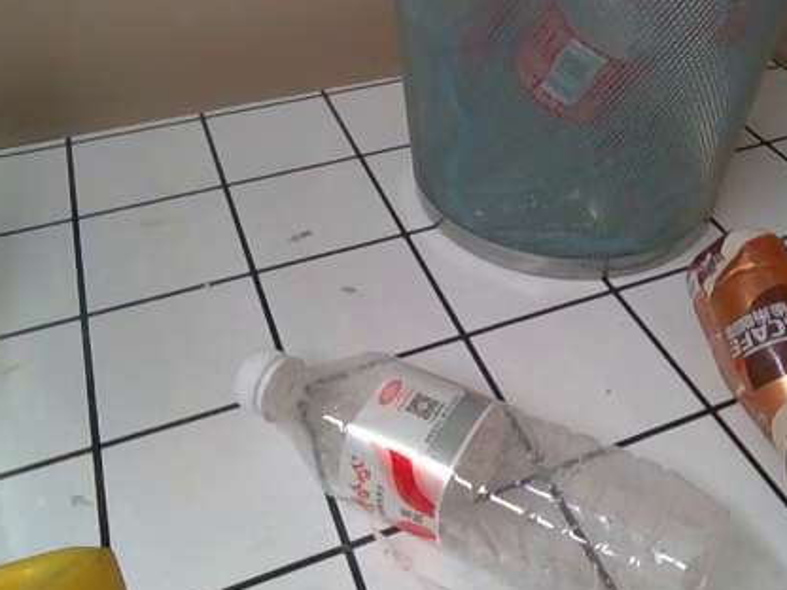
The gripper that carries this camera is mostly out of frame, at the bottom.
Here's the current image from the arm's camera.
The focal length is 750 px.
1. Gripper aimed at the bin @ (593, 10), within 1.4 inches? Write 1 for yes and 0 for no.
0
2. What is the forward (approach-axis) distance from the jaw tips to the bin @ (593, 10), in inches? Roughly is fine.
About 12 inches.
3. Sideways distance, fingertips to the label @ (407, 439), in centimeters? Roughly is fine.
3 centimeters to the left.
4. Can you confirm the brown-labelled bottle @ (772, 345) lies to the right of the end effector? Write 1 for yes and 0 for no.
1
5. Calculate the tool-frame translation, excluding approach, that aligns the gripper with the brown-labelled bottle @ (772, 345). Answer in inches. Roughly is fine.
6 inches to the right and 4 inches down.
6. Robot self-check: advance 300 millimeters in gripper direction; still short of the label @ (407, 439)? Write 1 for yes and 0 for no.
0
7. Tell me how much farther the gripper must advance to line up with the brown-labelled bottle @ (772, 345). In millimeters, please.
About 247 millimeters.
